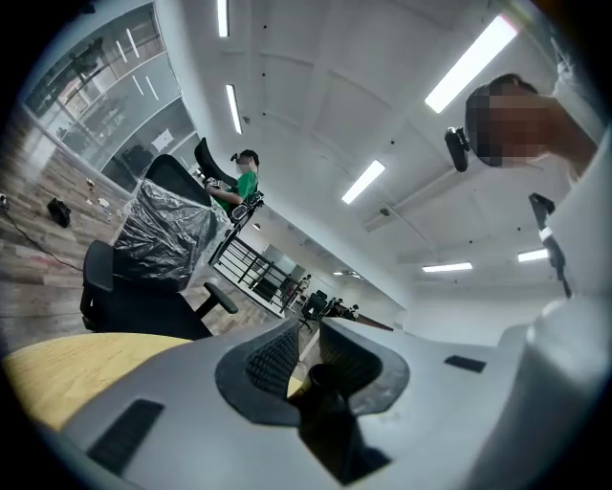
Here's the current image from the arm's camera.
quick q: pixel column 264, row 304 under 5.4 feet from the cam?
A: Yes
B: No
Answer: B
Let me check the distance from pixel column 327, row 195 to pixel column 363, row 174.
A: 4.3 feet
B: 10.3 feet
C: 6.7 feet
D: 15.9 feet
Answer: C
What's the range from the camera to pixel column 254, row 115?
A: 2.6 feet
B: 9.8 feet
C: 5.0 feet
D: 19.3 feet
Answer: B
Quick one: pixel column 363, row 174 or pixel column 327, row 195, which is farther out from the camera?
A: pixel column 363, row 174
B: pixel column 327, row 195
Answer: B
Pixel column 320, row 202 vs pixel column 363, row 187: is the first one farther from the camera?
A: No
B: Yes
Answer: B
At what distance from the camera does pixel column 301, row 271 appear?
A: 18.3 feet
B: 26.0 feet
C: 12.9 feet
Answer: A
Report the point-to-point distance between pixel column 254, row 115 and pixel column 264, row 304.
A: 16.4 feet
B: 24.7 feet
Answer: A
